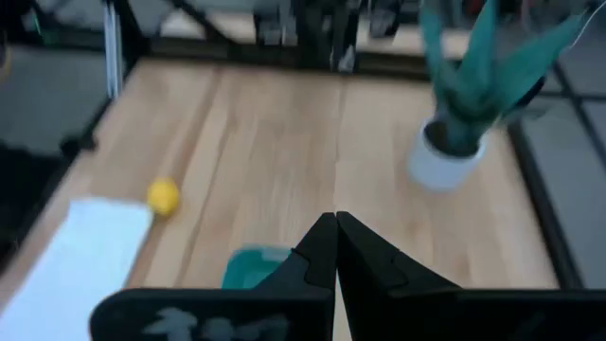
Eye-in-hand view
Prompt: Panning which way, left or right, would bring the plant @ x=493, y=96 through the centre of the view before it exits?
Response: Right.

Prompt: Trimming a strip off just one side edge, which side, left or right, would you crop to cut out the plant @ x=493, y=96 but keep the lemon @ x=163, y=190?
Response: Right.

Prompt: If this photo were flipped upside down, would the lemon @ x=163, y=190 appear above the plant @ x=493, y=96?
Response: Yes.

